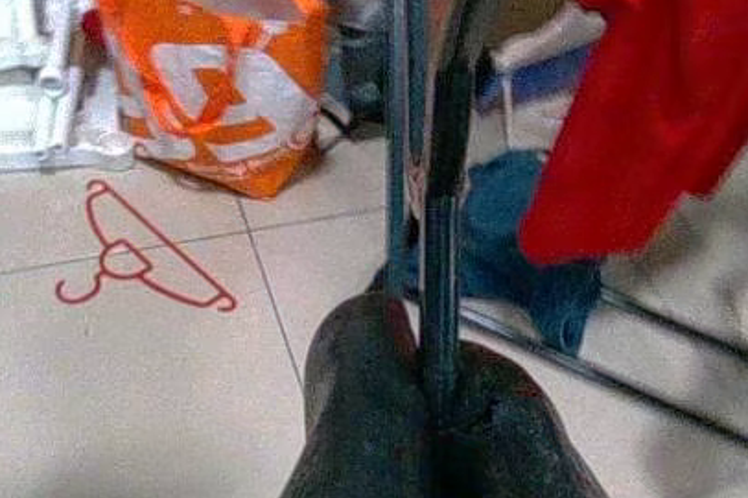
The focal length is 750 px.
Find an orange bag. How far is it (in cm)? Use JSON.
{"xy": [214, 45], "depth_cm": 91.6}
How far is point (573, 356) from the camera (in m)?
0.974
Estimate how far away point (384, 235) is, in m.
1.106
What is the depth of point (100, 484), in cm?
82.8
